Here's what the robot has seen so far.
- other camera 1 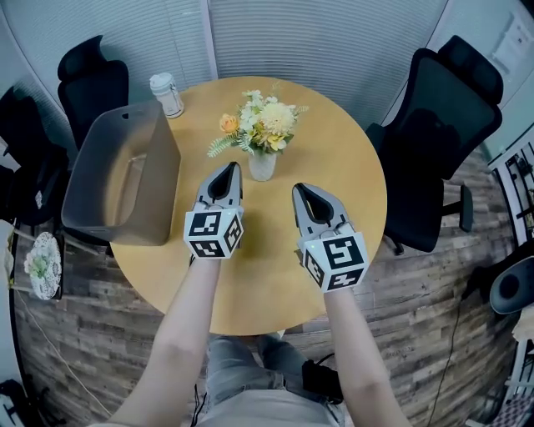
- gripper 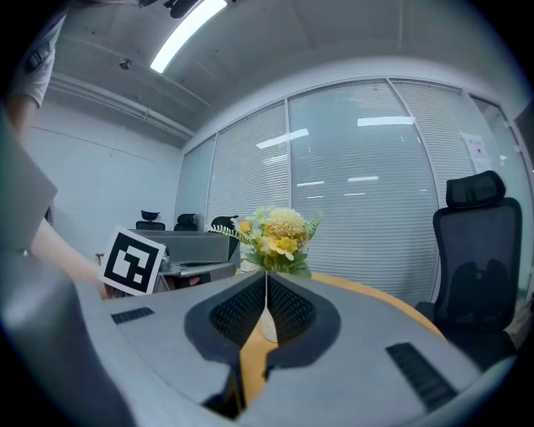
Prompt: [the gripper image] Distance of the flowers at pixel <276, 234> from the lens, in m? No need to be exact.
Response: 0.2

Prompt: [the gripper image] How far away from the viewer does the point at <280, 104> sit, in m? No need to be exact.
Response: 1.1

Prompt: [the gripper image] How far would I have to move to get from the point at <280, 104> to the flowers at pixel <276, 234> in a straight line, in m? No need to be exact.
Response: 1.5

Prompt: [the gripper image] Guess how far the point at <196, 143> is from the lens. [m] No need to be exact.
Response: 1.8

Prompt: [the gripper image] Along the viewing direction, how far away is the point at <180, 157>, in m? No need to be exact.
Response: 2.1

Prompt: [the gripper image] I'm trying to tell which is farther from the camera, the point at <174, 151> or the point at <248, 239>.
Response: point at <174, 151>

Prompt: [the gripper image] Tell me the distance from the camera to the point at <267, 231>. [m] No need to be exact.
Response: 0.2

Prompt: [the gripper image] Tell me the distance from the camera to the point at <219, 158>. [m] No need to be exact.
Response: 1.5

